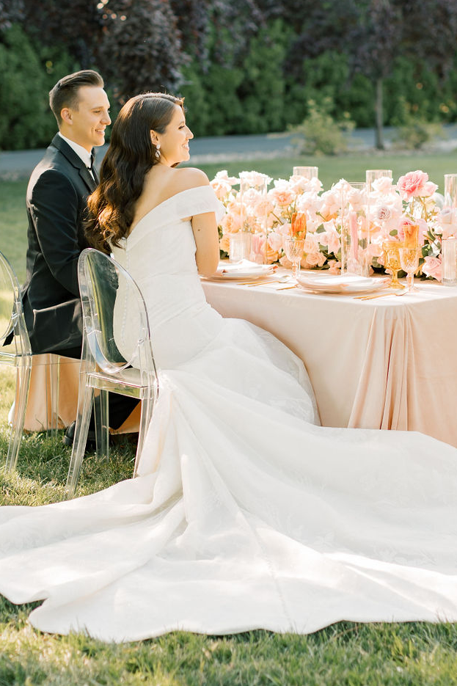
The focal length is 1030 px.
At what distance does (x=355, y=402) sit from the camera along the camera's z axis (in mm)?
3847

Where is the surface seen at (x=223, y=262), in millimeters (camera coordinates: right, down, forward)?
(-24, -387, 4936)

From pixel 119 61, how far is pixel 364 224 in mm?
8285

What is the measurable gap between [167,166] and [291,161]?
38.8 feet

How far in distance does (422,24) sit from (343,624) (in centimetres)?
1493

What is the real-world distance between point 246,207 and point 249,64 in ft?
52.0

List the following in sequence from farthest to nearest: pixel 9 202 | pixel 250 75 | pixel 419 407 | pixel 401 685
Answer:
1. pixel 250 75
2. pixel 9 202
3. pixel 419 407
4. pixel 401 685

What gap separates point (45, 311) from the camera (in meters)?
4.35

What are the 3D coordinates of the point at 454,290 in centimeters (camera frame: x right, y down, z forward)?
(88, -21, 400)

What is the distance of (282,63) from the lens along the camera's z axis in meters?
18.8

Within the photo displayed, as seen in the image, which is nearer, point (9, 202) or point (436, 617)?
point (436, 617)

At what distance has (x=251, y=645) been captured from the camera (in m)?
2.82

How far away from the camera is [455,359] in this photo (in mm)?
3926

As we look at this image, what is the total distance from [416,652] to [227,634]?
512 mm

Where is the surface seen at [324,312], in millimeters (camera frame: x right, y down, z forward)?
(369, -119, 3959)

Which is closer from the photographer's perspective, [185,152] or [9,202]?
[185,152]

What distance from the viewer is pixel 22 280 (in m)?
8.38

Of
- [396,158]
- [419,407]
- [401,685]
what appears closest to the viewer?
[401,685]

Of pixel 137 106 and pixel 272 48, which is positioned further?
pixel 272 48

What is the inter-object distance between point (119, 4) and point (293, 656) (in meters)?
10.0

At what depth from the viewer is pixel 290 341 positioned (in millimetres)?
4149

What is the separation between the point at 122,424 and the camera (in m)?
4.70

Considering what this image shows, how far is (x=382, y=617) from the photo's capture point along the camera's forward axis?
2.91m
